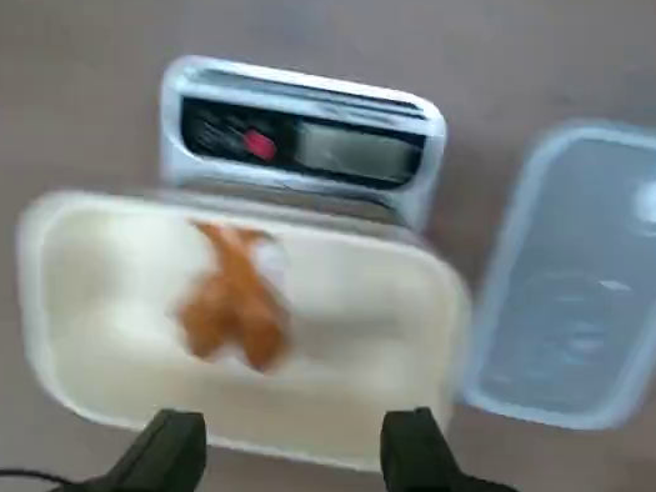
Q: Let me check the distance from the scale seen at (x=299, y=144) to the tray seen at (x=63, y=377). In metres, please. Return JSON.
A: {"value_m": 0.172}
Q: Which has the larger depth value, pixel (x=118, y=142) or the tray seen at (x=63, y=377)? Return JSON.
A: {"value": "pixel (x=118, y=142)"}
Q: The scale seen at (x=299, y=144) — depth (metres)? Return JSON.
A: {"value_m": 0.265}
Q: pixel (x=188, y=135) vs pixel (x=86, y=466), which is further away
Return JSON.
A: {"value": "pixel (x=86, y=466)"}
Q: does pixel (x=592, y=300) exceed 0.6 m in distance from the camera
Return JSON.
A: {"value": false}
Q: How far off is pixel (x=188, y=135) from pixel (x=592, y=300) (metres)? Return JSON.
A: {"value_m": 0.259}
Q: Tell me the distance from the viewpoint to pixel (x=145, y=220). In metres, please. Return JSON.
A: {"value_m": 0.268}
